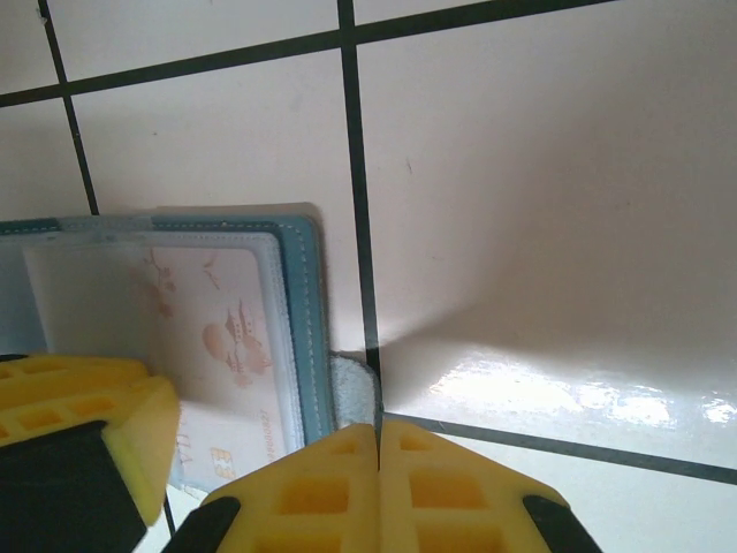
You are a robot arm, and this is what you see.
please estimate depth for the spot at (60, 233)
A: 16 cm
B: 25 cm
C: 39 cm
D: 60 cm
A: 16 cm
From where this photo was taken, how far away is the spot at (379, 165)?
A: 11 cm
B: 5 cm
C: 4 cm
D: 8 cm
A: 11 cm
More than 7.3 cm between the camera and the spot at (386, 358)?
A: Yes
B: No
A: Yes
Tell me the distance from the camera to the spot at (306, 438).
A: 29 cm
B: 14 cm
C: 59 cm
B: 14 cm
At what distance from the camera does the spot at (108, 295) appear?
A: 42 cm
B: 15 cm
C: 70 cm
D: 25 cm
B: 15 cm
